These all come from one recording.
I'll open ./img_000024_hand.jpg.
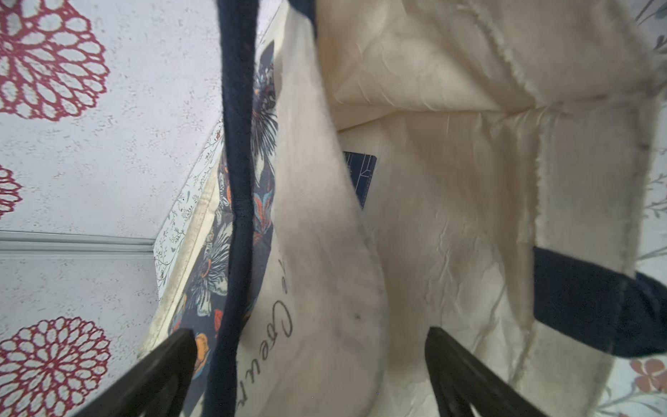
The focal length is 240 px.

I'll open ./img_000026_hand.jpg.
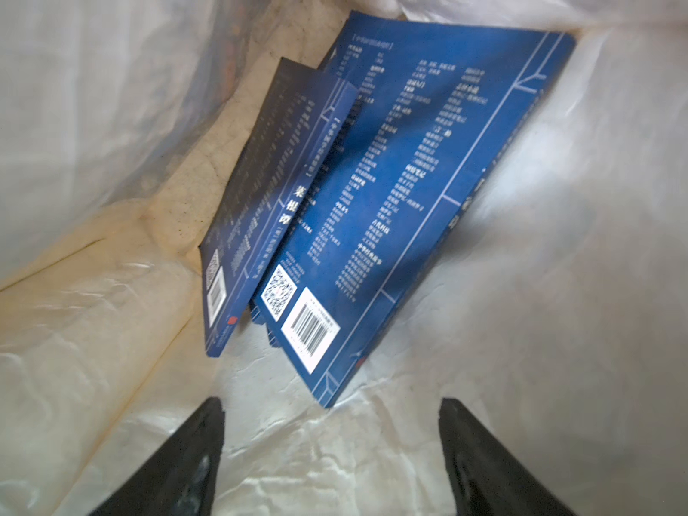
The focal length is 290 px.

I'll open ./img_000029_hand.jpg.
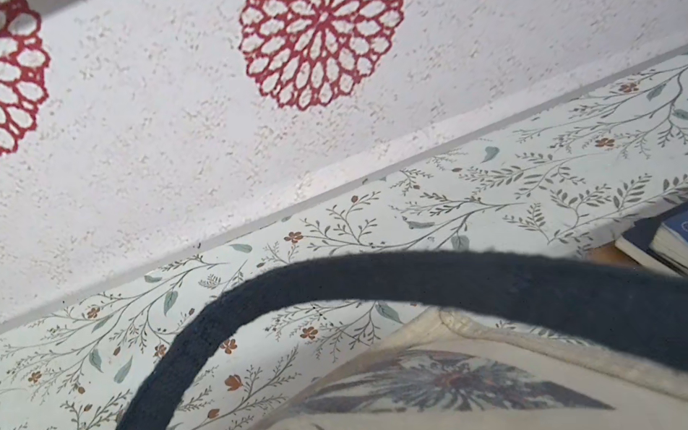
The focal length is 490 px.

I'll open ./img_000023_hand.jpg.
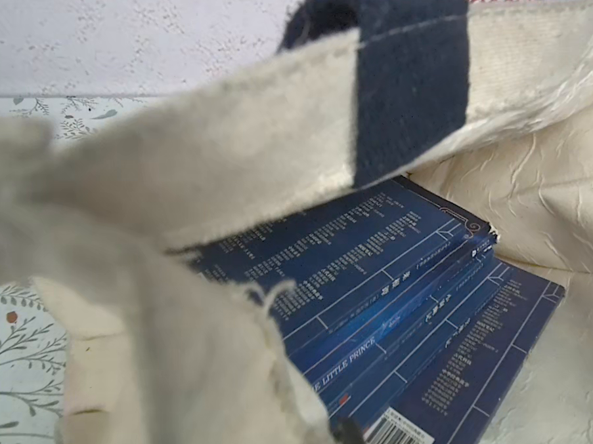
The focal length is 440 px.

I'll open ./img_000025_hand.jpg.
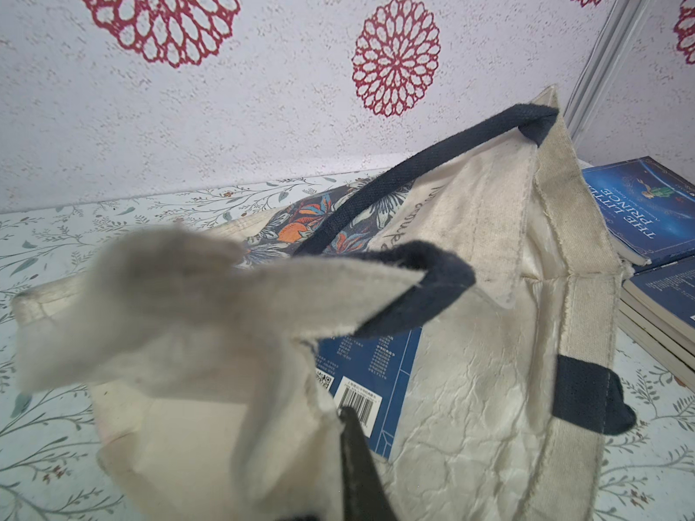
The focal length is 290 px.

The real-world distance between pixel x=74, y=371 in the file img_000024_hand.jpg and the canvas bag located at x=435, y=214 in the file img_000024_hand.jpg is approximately 67 cm.
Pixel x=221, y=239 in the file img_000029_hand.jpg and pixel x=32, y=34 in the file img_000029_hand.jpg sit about 28 cm from each other.
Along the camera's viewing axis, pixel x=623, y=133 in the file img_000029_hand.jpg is 60 cm out.
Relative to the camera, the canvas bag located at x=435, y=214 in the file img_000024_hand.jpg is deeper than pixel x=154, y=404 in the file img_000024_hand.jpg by 12 cm.
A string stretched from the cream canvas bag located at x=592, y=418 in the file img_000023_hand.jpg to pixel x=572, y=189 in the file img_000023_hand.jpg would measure 12 cm.
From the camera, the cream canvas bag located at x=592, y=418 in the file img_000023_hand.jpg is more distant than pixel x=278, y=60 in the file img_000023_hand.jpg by 17 cm.
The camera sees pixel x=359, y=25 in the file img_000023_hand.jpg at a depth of 7 cm.
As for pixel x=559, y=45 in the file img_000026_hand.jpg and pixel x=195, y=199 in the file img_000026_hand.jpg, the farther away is pixel x=195, y=199 in the file img_000026_hand.jpg.
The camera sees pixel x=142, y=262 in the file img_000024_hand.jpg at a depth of 62 cm.
